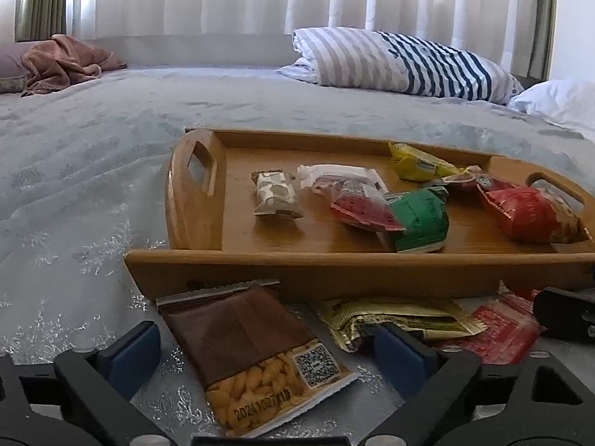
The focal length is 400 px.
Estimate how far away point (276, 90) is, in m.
0.899
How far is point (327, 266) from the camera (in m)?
0.179
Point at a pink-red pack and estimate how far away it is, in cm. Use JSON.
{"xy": [361, 210], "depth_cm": 23.0}
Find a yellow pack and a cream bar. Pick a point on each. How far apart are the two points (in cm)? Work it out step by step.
Yellow pack: at (415, 161), depth: about 34.1 cm
Cream bar: at (275, 196), depth: about 25.5 cm
Offset across the image: about 13.3 cm
Depth offset = 34.1 - 25.5 = 8.6 cm
Distance = sqrt(offset across the image^2 + depth offset^2) = sqrt(13.3^2 + 8.6^2) = 15.8 cm
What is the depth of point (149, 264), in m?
0.171
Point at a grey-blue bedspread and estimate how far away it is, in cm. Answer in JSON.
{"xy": [3, 214], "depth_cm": 22.5}
